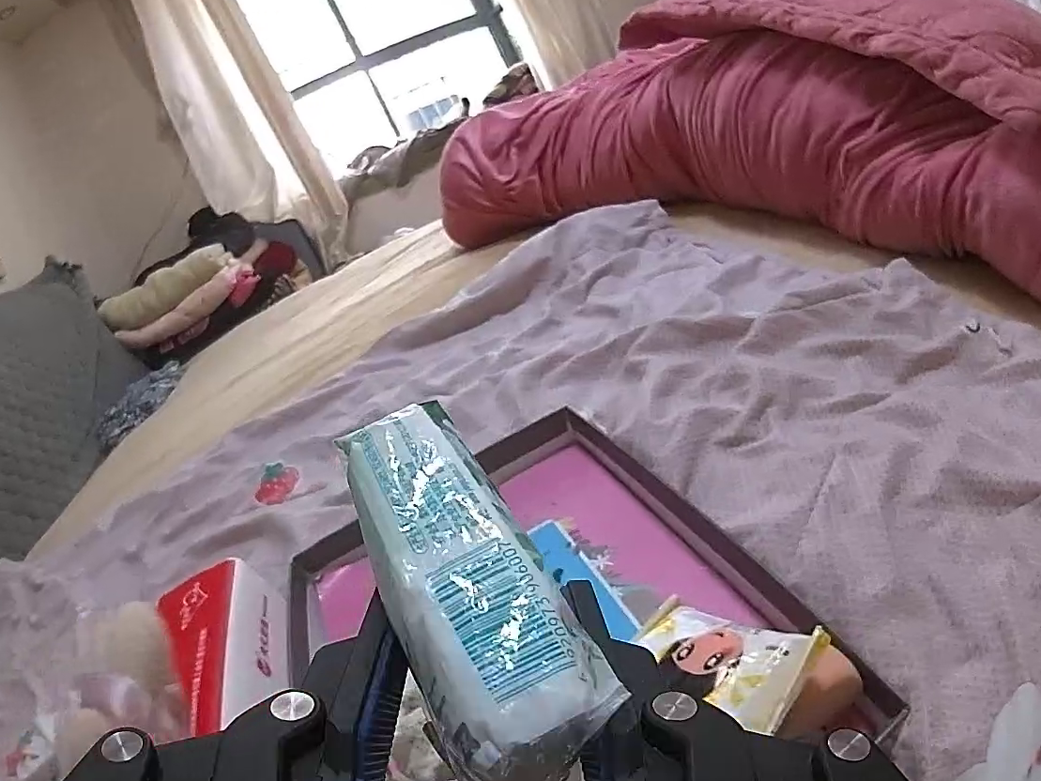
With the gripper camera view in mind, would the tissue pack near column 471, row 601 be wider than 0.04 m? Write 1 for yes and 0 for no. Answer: 0
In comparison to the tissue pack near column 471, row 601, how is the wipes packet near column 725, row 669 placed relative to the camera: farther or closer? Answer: Farther.
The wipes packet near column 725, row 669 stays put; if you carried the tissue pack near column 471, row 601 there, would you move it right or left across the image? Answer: Right.
